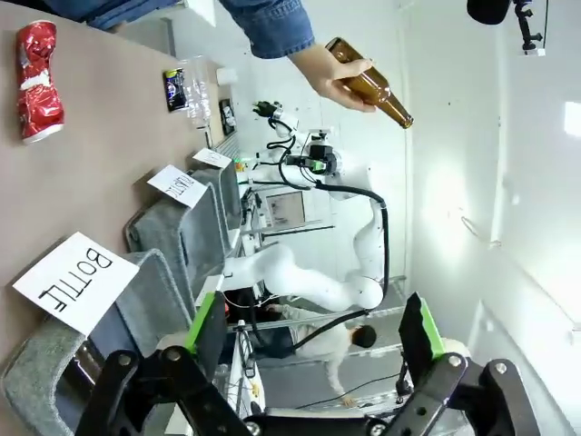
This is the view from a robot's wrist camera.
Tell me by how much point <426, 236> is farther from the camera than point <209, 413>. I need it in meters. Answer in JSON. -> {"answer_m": 3.39}
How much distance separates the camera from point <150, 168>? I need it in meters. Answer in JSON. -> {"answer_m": 0.64}
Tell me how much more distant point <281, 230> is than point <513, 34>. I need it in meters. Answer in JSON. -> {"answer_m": 1.59}
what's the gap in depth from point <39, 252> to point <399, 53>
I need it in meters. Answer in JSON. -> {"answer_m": 2.85}
